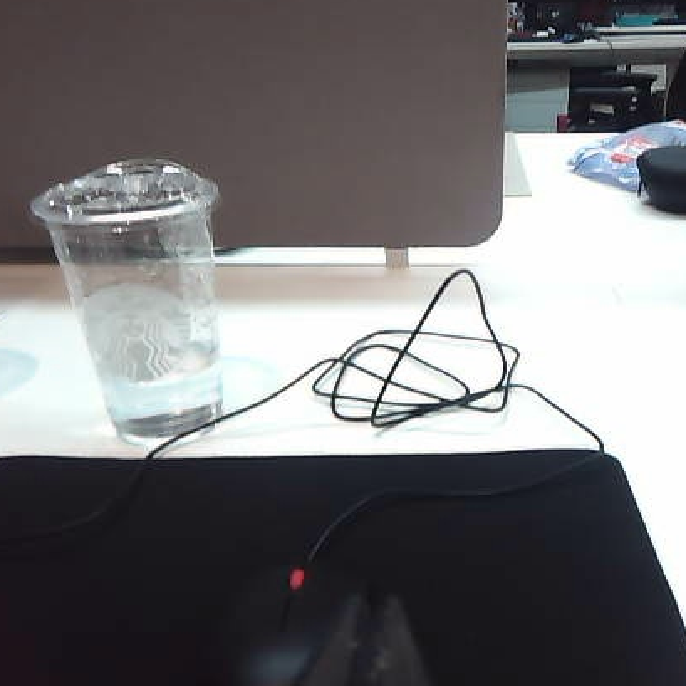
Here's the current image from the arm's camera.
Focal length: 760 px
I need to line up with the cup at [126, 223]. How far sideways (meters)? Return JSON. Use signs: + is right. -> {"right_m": -0.162}
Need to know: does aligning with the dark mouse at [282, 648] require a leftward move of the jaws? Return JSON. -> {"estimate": true}
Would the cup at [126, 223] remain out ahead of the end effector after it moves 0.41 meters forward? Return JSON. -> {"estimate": false}
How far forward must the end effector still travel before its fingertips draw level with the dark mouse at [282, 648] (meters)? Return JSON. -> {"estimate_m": 0.111}
